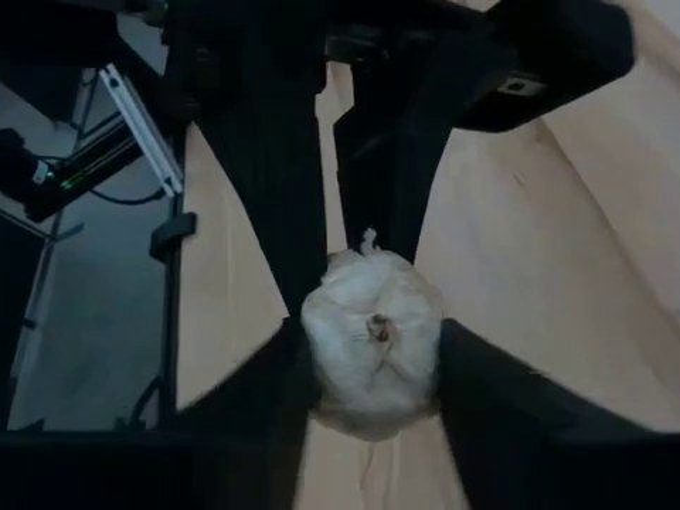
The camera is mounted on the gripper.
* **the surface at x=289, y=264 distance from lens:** 0.11 metres
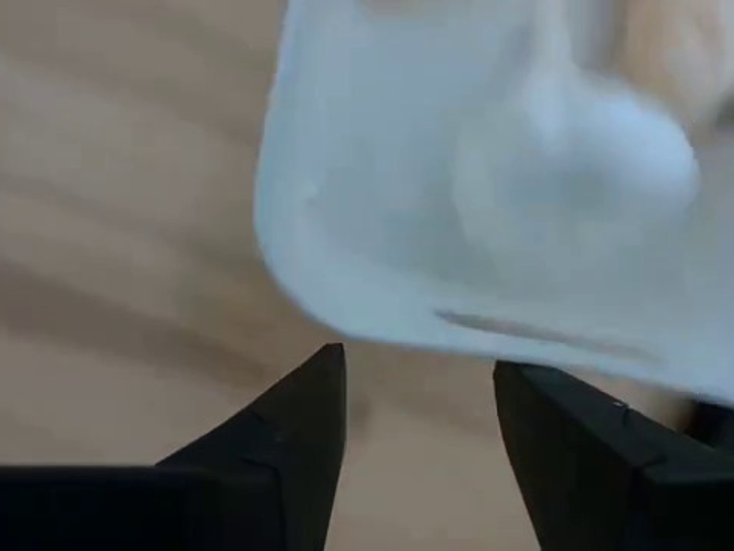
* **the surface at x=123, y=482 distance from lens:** 0.04 metres
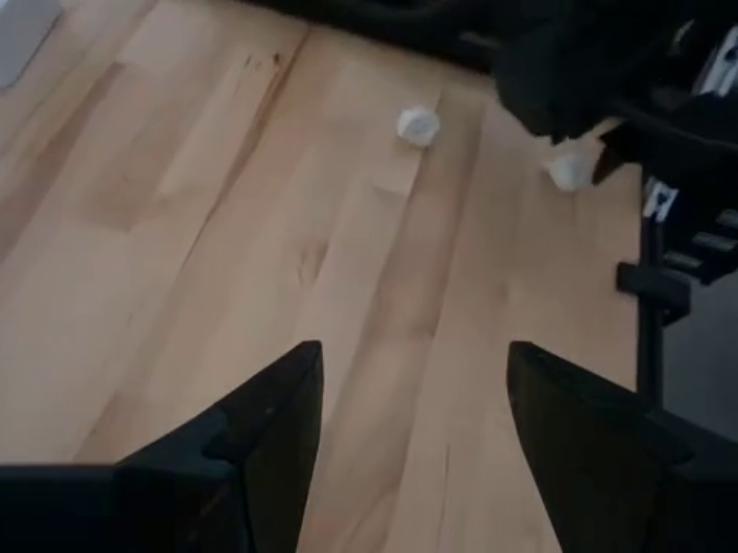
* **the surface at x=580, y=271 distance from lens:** 0.39 metres
